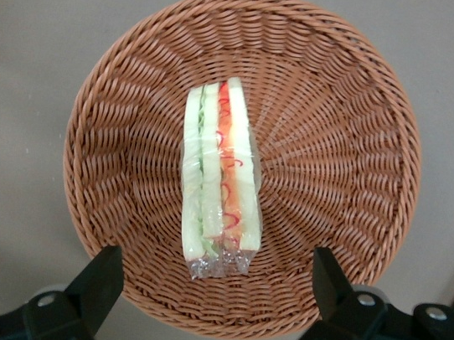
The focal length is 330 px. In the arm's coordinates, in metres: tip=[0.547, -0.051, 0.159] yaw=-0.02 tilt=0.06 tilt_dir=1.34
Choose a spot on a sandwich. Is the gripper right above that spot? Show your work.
Sandwich: pixel (220, 177)
Where the gripper would land: (223, 227)
Gap right in the image ≈ -0.003 m
Gap up in the image ≈ 0.027 m
Image right, in the arm's axes = (cos(yaw), sin(yaw)) = (cos(-0.02), sin(-0.02)) = (1.000, -0.020)
Image up, in the arm's axes = (-sin(yaw), cos(yaw)) = (0.020, 1.000)
Move = gap right × image right + gap up × image up = -0.003 × (1.000, -0.020) + 0.027 × (0.020, 1.000) = (-0.002, 0.027) m
New position = tip + move = (0.547, -0.051) + (-0.002, 0.027) = (0.545, -0.024) m
Length of the move = √((-0.002)² + 0.027²) = 0.027 m
Lined up (within 0.02 m)? 0.027 ≥ 0.02, so no
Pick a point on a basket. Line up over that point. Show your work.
Basket: pixel (335, 152)
Where the gripper would land: (223, 227)
Gap right in the image ≈ 0.100 m
Gap up in the image ≈ 0.033 m
Image right, in the arm's axes = (cos(yaw), sin(yaw)) = (cos(-0.02), sin(-0.02)) = (1.000, -0.020)
Image up, in the arm's axes = (-sin(yaw), cos(yaw)) = (0.020, 1.000)
Move = gap right × image right + gap up × image up = 0.100 × (1.000, -0.020) + 0.033 × (0.020, 1.000) = (0.101, 0.031) m
New position = tip + move = (0.547, -0.051) + (0.101, 0.031) = (0.648, -0.020) m
Length of the move = √(0.101² + 0.031²) = 0.106 m
Already lined up (within 0.02 m)? 0.106 ≥ 0.02, so no
